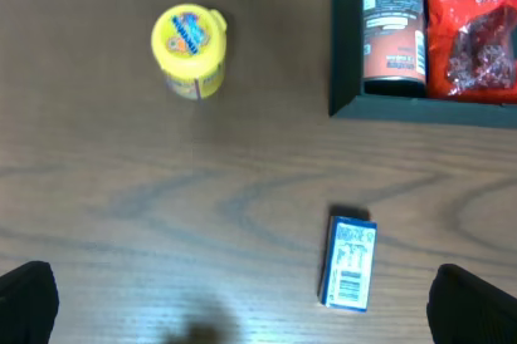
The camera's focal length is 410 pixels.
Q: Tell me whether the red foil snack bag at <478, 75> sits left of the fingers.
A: No.
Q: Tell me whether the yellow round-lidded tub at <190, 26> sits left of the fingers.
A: Yes.
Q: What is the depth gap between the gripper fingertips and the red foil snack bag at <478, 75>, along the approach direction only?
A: About 11.0 in along the axis.
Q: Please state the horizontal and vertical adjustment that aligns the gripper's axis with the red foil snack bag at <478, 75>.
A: In the end effector's frame, pointing the fingers straight at the red foil snack bag at <478, 75> calls for a shift of 8.4 in to the right and 1.4 in down.
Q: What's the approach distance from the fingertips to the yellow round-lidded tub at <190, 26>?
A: The yellow round-lidded tub at <190, 26> is 9.4 in ahead.
